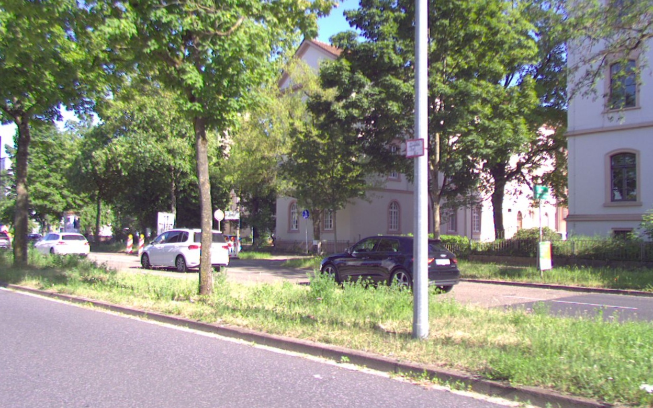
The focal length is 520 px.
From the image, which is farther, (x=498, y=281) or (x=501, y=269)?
(x=501, y=269)

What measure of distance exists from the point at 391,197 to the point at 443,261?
26632mm

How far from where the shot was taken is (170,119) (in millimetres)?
41788

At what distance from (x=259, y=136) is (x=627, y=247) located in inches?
834

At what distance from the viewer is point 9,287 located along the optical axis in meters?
13.1

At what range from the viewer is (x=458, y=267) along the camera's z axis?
11923mm

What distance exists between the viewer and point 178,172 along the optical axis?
4202cm

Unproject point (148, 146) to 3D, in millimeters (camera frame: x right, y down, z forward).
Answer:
(-12444, -3904, 37134)

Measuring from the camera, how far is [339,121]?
69.2 feet

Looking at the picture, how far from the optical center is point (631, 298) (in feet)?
43.3

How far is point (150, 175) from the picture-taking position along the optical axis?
143ft

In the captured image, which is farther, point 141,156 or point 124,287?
point 141,156

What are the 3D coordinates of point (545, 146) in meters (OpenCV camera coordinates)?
(13.82, -3.52, 32.64)

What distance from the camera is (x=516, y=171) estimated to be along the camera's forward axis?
32528 mm

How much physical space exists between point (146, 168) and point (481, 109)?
27.1 metres

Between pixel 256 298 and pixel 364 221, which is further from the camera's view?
pixel 364 221

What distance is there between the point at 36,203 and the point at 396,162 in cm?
5237

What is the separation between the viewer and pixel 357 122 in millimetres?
20523

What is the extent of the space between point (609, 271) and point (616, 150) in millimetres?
9549

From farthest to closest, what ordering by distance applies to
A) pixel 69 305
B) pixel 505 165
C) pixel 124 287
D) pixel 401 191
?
pixel 401 191, pixel 505 165, pixel 124 287, pixel 69 305

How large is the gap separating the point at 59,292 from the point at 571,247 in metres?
18.7

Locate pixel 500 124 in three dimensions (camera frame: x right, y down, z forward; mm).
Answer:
(6627, -2940, 19765)

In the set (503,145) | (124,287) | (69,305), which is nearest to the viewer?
(69,305)
